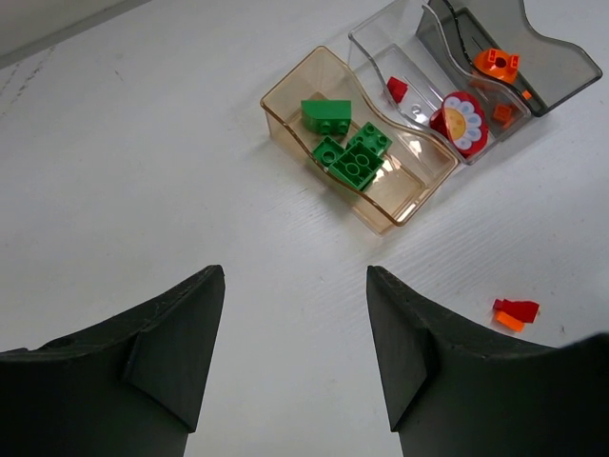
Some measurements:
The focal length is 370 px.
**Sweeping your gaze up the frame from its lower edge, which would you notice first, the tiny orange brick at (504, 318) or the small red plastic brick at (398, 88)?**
the tiny orange brick

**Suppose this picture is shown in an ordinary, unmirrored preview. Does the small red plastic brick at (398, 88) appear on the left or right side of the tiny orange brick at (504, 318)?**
left

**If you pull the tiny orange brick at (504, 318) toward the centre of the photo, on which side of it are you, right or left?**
left

